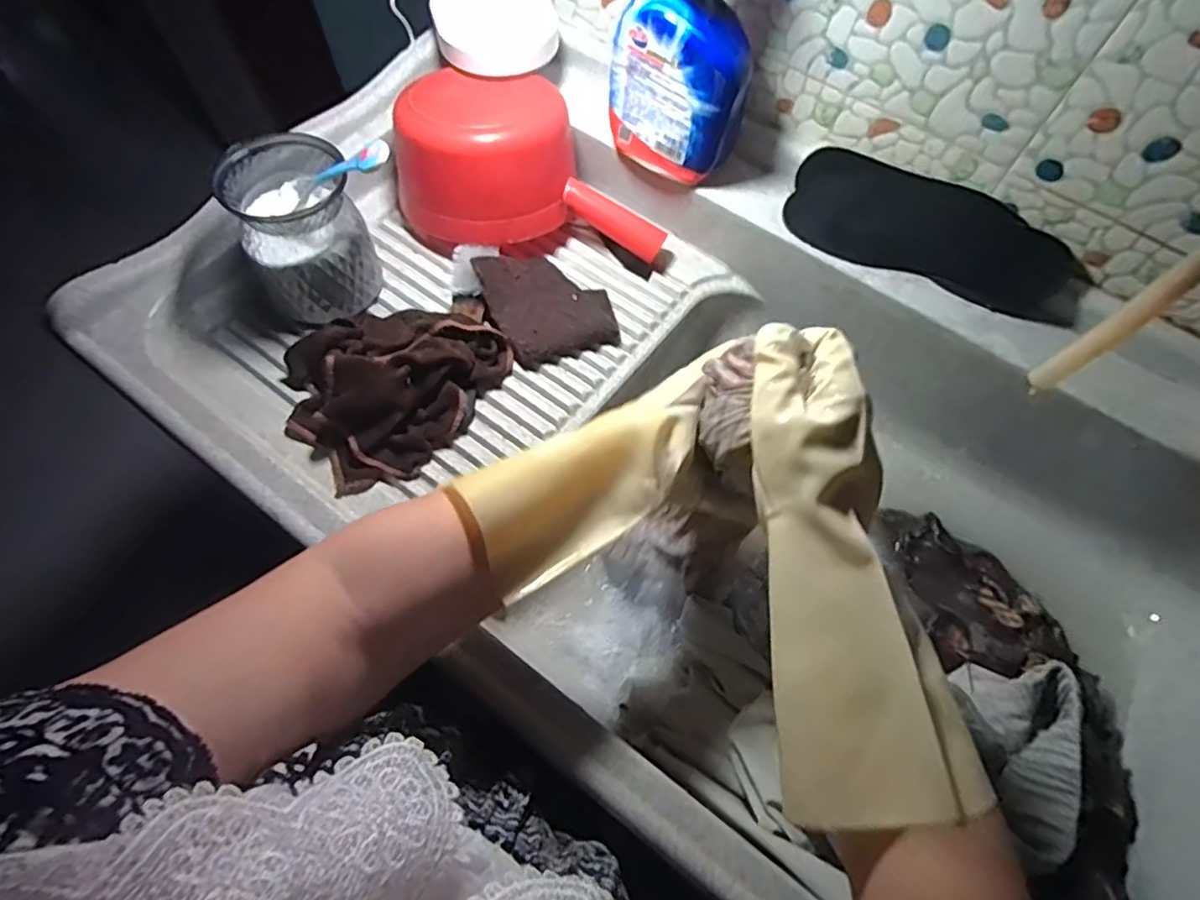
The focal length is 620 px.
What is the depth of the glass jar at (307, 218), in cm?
55.1
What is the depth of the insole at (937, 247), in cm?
55.8
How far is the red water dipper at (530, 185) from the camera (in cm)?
61.5
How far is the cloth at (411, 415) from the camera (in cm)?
52.9
